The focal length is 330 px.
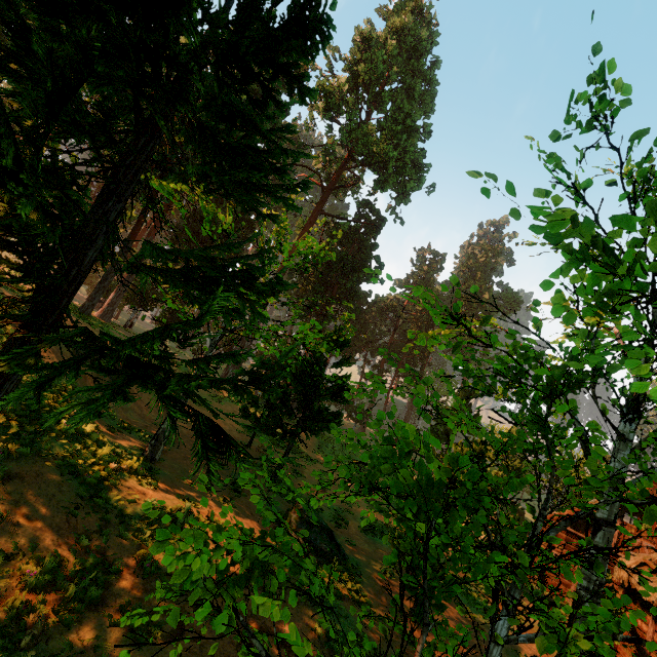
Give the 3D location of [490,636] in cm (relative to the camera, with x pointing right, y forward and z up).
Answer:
(222, 452, -424)

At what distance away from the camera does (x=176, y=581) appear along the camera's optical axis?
92.0 inches

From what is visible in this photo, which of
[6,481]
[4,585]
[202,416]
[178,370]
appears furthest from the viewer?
[178,370]

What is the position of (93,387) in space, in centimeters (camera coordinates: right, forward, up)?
(-247, 346, -62)

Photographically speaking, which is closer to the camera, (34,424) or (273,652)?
(273,652)

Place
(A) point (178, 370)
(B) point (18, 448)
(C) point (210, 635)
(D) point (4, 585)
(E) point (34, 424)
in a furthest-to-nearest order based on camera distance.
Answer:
(A) point (178, 370), (E) point (34, 424), (B) point (18, 448), (C) point (210, 635), (D) point (4, 585)

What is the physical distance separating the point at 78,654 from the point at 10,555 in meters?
2.45

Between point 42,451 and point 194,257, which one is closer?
point 194,257

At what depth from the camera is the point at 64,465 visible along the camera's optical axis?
8.69 meters

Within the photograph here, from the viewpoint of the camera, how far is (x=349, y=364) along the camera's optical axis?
57.6 ft

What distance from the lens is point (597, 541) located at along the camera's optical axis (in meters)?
6.68

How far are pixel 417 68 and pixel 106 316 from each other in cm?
4428

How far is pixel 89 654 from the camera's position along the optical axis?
5277 mm

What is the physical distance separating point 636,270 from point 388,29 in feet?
151

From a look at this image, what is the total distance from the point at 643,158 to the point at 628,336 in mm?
4160

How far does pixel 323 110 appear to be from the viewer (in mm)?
33656

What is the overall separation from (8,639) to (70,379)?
15.5 feet

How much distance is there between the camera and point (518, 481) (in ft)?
8.80

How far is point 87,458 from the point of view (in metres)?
9.53

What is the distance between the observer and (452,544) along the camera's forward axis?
323cm

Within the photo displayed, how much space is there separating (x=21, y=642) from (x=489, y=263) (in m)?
69.5

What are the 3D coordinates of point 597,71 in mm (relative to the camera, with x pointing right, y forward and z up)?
(3663, 4465, 3495)

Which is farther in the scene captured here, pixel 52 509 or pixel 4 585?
pixel 52 509
